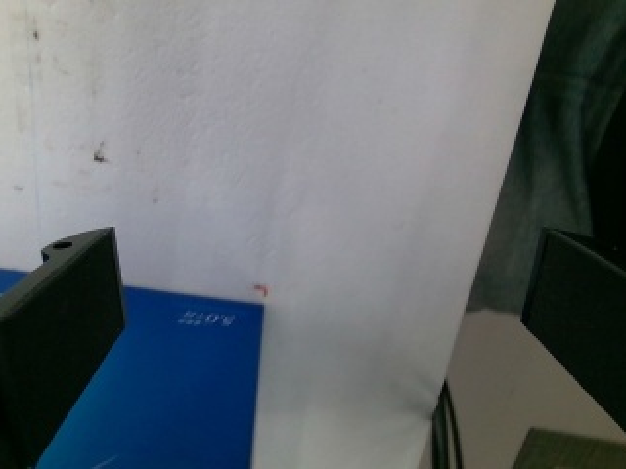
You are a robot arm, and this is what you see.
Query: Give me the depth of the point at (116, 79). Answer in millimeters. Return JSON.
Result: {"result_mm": 245}
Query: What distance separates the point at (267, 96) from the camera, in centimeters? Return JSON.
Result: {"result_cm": 25.6}
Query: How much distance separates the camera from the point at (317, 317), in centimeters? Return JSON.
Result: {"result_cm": 30.5}
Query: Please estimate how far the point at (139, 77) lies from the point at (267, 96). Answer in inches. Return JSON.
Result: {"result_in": 3.0}
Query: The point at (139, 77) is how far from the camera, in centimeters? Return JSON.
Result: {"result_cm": 24.6}
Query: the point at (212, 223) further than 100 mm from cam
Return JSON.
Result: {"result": true}
